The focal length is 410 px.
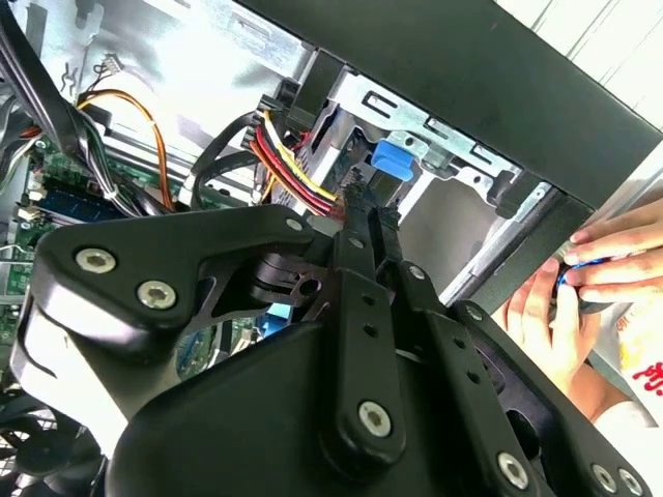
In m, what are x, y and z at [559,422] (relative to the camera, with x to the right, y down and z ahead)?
(0.050, 0.038, 0.088)

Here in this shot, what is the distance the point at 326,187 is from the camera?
0.575ft

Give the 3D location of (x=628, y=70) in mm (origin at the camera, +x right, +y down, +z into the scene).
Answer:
(230, -136, 314)

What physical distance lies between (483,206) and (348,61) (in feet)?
0.410

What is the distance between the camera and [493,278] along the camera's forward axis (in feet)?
0.603

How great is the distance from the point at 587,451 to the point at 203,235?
0.092 metres

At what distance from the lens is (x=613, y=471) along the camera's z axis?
0.264 feet

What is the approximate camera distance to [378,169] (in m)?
0.165

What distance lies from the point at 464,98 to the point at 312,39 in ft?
0.176

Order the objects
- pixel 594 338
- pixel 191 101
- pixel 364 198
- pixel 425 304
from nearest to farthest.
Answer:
pixel 425 304
pixel 364 198
pixel 191 101
pixel 594 338

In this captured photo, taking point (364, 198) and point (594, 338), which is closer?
point (364, 198)

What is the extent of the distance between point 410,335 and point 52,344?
7.7 cm

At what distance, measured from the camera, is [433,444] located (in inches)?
2.89

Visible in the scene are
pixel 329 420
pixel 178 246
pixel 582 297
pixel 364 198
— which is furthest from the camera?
pixel 582 297

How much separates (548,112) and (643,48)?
0.815ft

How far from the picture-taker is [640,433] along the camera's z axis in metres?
0.537

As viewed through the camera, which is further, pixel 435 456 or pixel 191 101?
pixel 191 101

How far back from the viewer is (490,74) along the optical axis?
0.435ft

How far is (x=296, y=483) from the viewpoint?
0.057 metres

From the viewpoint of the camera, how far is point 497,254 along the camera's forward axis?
0.598ft

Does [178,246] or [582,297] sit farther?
[582,297]

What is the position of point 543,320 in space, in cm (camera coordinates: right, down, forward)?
(20.9, 7.2, 39.9)

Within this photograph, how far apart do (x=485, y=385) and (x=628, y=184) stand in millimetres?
394
